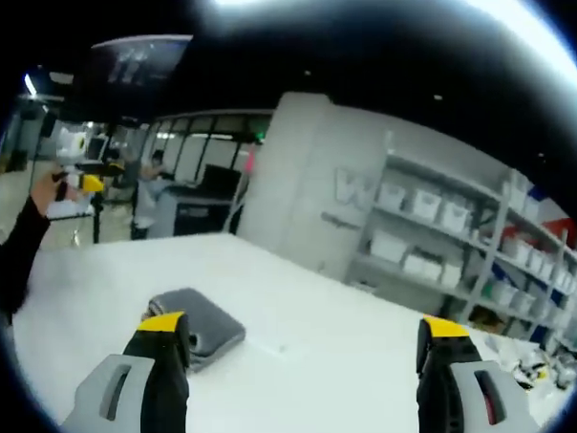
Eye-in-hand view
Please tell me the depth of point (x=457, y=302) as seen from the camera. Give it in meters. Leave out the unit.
1.834
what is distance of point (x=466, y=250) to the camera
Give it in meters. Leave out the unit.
1.887
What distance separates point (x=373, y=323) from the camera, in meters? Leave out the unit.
0.615
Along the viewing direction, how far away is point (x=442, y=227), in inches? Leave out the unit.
60.5
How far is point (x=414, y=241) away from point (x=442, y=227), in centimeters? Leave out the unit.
74.4
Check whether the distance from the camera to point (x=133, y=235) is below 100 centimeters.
No
